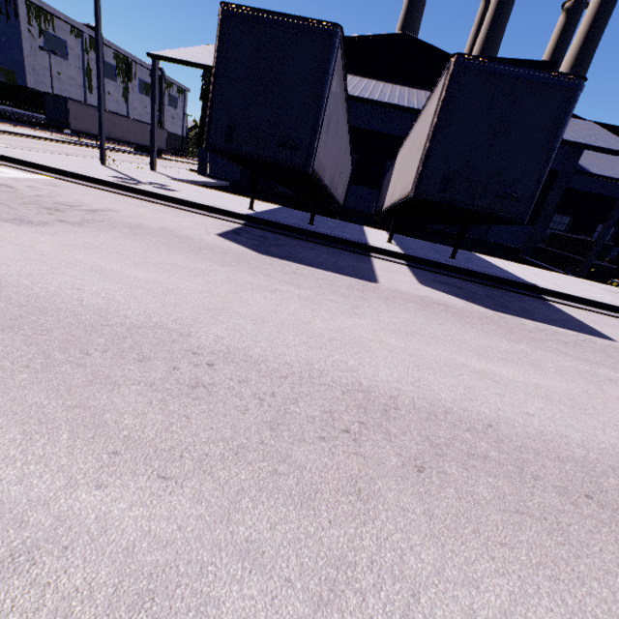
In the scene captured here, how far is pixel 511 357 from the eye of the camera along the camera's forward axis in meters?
4.36

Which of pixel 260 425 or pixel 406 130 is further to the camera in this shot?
pixel 406 130

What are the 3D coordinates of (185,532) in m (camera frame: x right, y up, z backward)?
(-0.60, -1.07, -1.49)

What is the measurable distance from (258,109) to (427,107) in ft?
14.5

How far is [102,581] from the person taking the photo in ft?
4.13

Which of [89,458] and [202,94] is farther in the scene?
[202,94]

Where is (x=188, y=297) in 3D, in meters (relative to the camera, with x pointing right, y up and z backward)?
(-1.53, 0.15, -3.90)

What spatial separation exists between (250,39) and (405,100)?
11855mm

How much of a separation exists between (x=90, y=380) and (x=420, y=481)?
2.42 m

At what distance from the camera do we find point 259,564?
1433mm

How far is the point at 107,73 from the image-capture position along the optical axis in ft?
181

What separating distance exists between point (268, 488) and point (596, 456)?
9.56 ft

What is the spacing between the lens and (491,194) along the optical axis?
6.86 m

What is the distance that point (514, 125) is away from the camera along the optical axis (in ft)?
21.2

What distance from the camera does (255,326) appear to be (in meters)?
3.58

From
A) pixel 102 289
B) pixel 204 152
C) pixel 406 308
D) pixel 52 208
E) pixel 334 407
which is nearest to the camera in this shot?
pixel 334 407

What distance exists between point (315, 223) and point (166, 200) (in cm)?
502

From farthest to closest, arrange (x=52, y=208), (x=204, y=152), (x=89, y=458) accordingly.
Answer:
(x=204, y=152), (x=52, y=208), (x=89, y=458)

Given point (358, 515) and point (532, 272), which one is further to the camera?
point (532, 272)

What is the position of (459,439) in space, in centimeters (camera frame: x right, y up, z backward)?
(123, -106, -253)

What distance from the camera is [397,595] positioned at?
1437mm

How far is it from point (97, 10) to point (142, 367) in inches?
685

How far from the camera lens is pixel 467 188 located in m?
6.90
